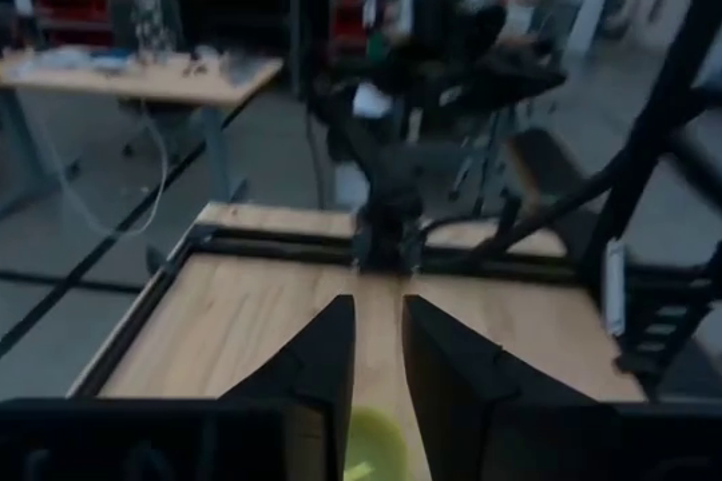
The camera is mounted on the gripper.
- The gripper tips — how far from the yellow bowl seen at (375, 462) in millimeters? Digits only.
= 411
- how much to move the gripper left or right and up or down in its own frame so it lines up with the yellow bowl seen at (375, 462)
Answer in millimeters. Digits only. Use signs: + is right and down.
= [19, 320]
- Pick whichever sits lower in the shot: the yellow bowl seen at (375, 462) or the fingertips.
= the yellow bowl seen at (375, 462)
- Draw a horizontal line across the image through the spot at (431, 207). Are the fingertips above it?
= no
